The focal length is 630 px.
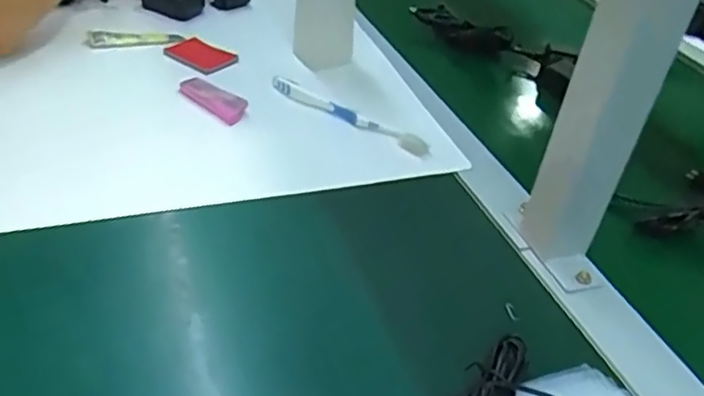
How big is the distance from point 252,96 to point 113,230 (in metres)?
0.289

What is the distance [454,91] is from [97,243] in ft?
1.743

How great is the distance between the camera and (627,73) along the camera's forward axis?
41.6cm

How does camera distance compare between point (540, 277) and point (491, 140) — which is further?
point (491, 140)

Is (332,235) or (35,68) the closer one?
(332,235)

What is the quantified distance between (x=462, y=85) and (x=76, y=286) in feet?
1.819

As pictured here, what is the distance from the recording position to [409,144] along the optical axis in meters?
0.597

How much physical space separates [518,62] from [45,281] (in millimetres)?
614

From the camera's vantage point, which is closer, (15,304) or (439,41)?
(15,304)

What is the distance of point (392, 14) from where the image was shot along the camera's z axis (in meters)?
1.411

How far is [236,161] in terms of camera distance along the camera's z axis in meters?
0.800

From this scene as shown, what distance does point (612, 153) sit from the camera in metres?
0.454

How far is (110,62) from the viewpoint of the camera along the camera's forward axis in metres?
0.717

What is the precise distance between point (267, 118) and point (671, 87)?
1053mm

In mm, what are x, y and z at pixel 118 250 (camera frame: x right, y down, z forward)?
(-188, 42, 511)

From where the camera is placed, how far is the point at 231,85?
71.4 centimetres

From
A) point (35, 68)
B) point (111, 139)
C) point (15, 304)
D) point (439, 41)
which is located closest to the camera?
point (15, 304)

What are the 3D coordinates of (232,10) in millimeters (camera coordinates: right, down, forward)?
(-157, -246, 829)

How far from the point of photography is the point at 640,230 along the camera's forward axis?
22.39 inches

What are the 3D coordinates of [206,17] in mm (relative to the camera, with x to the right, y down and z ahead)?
(-184, -228, 800)

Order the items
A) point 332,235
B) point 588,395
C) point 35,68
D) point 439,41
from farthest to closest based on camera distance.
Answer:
point 439,41 → point 35,68 → point 332,235 → point 588,395

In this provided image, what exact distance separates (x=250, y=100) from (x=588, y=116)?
414 millimetres

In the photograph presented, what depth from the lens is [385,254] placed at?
68.0 cm
